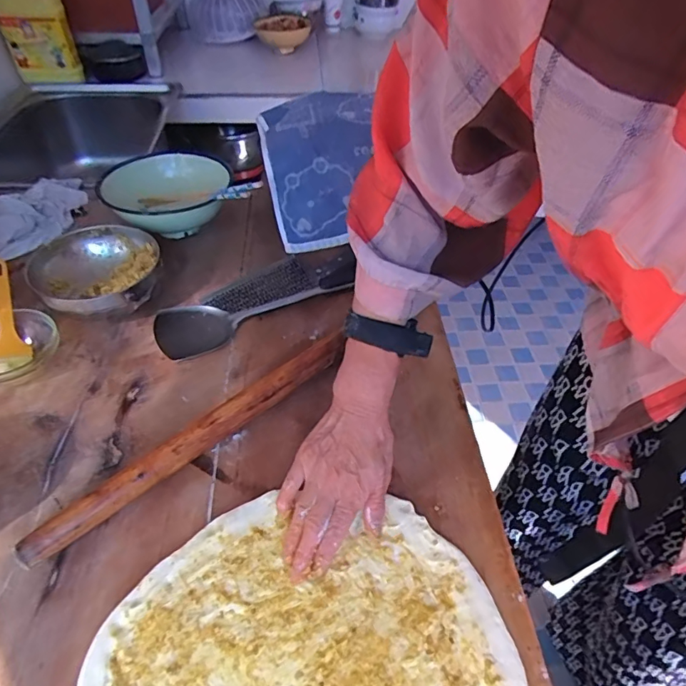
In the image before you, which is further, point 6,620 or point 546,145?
point 6,620

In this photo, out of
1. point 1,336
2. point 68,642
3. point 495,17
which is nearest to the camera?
point 495,17

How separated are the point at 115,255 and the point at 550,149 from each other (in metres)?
0.585

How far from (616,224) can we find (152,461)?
0.404 meters

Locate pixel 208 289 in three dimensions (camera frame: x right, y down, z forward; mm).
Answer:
(-187, -72, 658)

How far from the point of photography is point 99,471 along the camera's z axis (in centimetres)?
45.5

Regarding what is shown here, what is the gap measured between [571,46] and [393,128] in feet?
0.563

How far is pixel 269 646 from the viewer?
0.354 metres

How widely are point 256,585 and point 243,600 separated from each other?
0.050 feet

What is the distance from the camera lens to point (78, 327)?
0.578 m

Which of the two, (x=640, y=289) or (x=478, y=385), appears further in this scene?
(x=478, y=385)

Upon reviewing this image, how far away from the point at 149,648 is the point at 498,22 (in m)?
0.449

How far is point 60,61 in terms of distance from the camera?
1.105 m

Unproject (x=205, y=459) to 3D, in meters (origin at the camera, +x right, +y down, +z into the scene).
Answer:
(-0.139, 0.118, 0.471)

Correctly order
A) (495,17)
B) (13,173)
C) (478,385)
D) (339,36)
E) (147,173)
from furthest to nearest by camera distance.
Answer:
(339,36)
(478,385)
(13,173)
(147,173)
(495,17)

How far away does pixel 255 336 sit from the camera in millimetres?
594

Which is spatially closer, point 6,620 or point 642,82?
point 642,82

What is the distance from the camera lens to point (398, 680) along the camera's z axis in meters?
0.339

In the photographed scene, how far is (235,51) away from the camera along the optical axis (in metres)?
1.391

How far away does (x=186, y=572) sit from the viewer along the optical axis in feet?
1.276

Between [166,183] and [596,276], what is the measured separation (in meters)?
0.655

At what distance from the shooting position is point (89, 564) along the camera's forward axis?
396 millimetres

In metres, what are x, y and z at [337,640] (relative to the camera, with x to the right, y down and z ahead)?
(-0.005, 0.231, 0.359)
